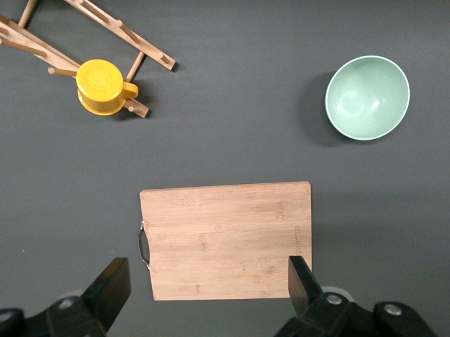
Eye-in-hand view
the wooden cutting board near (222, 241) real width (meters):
0.324
